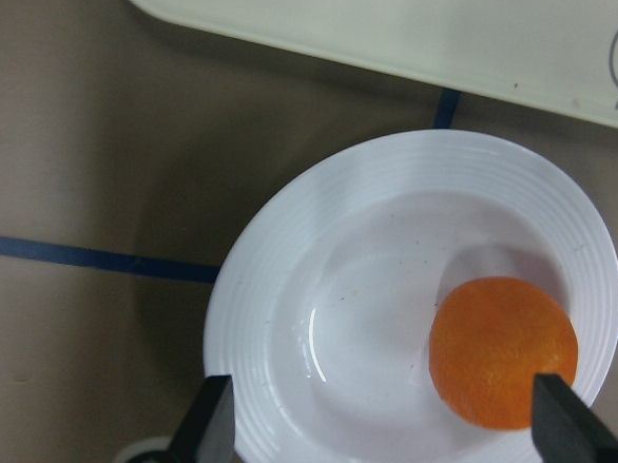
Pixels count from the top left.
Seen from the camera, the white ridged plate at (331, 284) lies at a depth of 254 mm.
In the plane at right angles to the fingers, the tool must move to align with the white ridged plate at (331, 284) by 18 mm to the left and 9 mm up.
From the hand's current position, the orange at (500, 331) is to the right.
